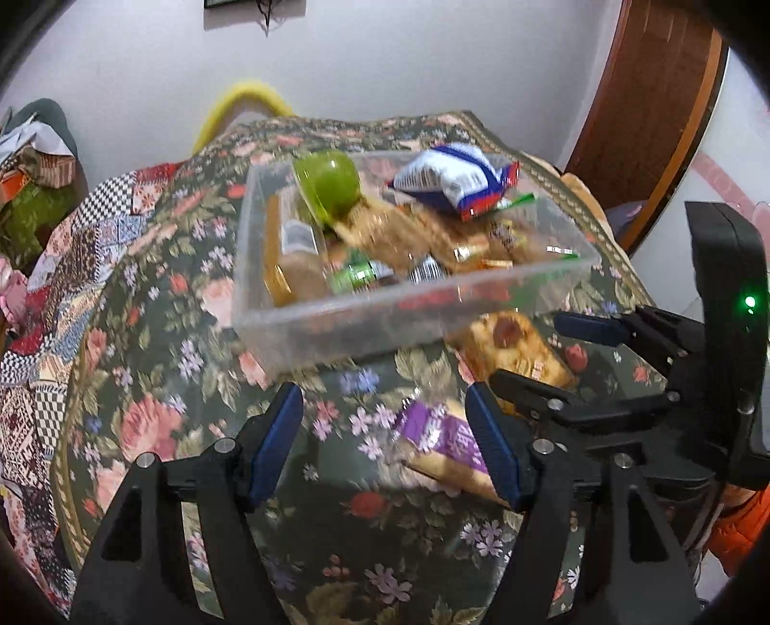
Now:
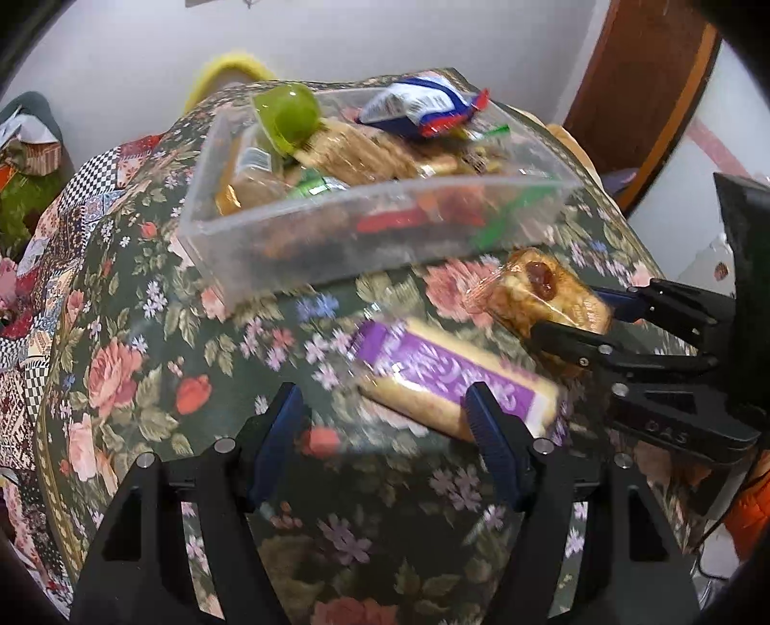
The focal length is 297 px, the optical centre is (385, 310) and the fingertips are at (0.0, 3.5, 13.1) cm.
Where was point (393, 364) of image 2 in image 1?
[435, 442]
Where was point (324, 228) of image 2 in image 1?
[370, 312]
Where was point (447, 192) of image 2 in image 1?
[483, 281]
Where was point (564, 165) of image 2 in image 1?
[582, 229]
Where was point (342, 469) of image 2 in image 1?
[386, 527]
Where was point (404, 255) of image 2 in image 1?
[437, 330]
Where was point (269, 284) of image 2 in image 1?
[311, 357]
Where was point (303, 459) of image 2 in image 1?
[352, 519]
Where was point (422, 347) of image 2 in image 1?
[460, 428]
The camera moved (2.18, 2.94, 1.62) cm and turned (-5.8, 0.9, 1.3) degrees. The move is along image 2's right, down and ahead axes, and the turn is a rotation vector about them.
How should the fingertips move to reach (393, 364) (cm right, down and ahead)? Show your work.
Match in image 1: (435, 442)
Lens distortion: too large to triangulate
Depth by eye: about 13.2 cm
Right of the camera = (x - centre x) * depth / focal length = (393 - 385) * 13.2 / 297 = 0.4 cm
Down from the camera = (y - centre y) * depth / focal length = (364 - 310) * 13.2 / 297 = 2.4 cm
From the fingertips = (right, down, depth) - fingertips = (0.4, 2.4, 13.2) - (0.0, 3.5, 13.1) = (0.4, -1.1, 0.1) cm
Is that point where the fingertips would close? yes
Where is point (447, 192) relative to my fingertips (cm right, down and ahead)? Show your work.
Match in image 1: (483, 281)
Lens distortion: too large to triangulate
Depth by eye: about 14.4 cm
Right of the camera: about 3.2 cm
Down from the camera: about -6.2 cm
From the fingertips = (right, down, depth) - fingertips = (3.2, -6.2, 14.4) - (0.0, 3.5, 13.1) = (3.2, -9.7, 1.3) cm
Is that point where the fingertips would close? no
